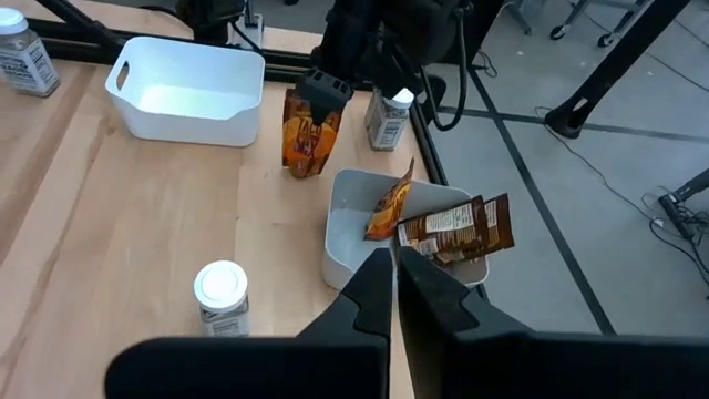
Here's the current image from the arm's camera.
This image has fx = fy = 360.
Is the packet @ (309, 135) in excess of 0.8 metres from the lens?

no

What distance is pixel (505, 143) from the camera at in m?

2.09 metres

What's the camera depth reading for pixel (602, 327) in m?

1.48 metres

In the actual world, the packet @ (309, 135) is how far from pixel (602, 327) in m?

1.60 metres

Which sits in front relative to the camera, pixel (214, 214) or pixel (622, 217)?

pixel (214, 214)

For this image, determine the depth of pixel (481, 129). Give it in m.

2.13 metres

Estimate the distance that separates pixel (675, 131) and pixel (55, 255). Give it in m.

3.57 metres

